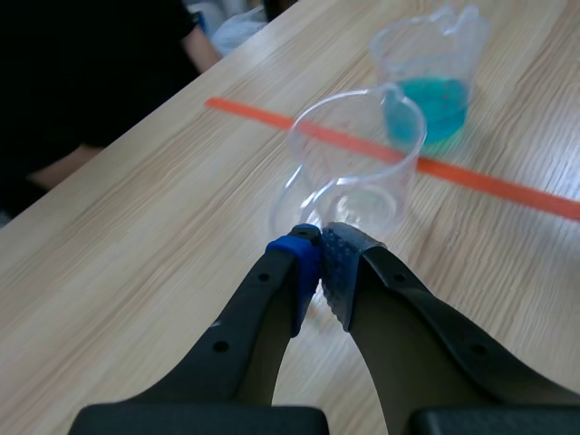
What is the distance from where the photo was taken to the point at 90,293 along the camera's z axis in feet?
1.04

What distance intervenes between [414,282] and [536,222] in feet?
0.82

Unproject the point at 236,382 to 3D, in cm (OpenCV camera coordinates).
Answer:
(-0.8, 2.4, 5.3)

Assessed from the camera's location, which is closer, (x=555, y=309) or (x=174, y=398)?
(x=174, y=398)

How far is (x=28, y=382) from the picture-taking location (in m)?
0.27

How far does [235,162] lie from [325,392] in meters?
0.25

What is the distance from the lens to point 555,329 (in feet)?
0.72

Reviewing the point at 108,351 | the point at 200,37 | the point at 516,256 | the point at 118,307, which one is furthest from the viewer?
the point at 200,37

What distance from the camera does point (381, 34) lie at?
326mm

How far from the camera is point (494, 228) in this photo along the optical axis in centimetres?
27.2

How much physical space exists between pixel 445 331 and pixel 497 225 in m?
0.25

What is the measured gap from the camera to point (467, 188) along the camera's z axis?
0.986 feet

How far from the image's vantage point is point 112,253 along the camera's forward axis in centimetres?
34.0

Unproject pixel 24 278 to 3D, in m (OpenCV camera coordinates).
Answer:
(-0.263, 0.053, 0.344)

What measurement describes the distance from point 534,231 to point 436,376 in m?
0.26

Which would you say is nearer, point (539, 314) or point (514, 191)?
point (539, 314)

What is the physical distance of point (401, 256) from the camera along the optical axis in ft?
0.90
